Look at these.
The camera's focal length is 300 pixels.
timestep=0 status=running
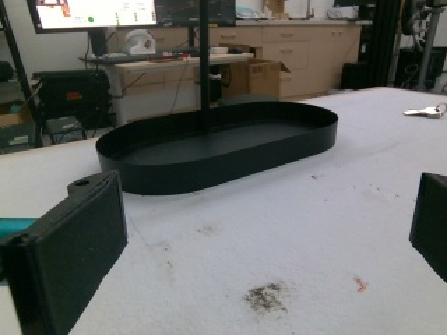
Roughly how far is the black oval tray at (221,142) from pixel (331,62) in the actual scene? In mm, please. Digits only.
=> 3259
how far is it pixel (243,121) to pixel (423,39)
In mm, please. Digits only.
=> 3671
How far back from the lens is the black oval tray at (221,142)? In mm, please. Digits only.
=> 389
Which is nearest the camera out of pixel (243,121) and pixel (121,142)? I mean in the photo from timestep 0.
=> pixel (121,142)
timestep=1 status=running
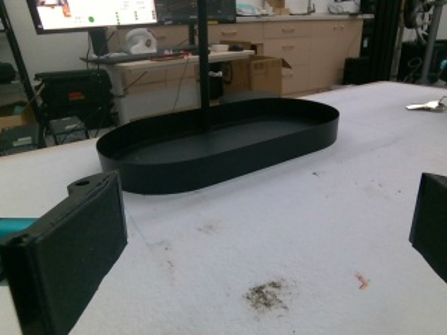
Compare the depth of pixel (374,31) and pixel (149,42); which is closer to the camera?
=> pixel (149,42)
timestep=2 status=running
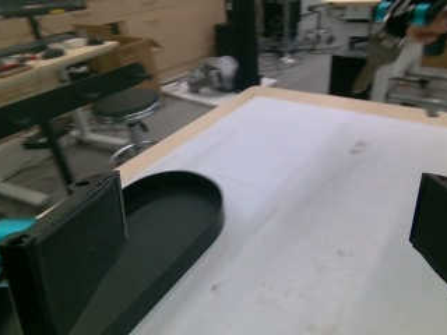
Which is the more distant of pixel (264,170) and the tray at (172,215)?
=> pixel (264,170)
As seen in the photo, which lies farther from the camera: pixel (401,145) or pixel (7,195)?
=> pixel (7,195)
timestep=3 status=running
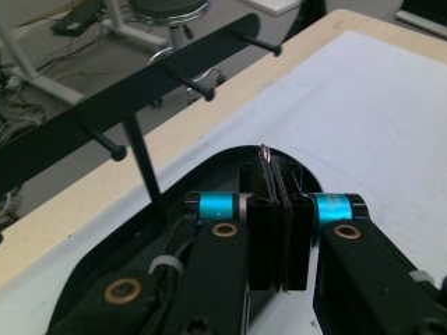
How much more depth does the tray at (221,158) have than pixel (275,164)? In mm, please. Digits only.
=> 256
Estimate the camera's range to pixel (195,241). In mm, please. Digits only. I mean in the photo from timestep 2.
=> 336
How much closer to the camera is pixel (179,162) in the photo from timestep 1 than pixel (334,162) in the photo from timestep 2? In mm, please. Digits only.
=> 221
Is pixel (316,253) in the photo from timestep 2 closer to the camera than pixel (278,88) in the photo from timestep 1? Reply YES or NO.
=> YES.
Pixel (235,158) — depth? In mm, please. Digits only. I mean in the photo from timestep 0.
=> 286
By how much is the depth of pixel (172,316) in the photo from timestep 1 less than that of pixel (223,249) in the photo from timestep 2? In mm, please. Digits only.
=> 203
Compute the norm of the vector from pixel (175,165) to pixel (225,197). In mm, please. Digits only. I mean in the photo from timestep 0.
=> 51
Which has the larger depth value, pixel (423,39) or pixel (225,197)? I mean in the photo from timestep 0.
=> pixel (423,39)
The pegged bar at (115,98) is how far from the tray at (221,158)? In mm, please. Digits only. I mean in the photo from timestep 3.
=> 194
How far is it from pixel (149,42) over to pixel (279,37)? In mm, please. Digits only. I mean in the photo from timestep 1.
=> 1521
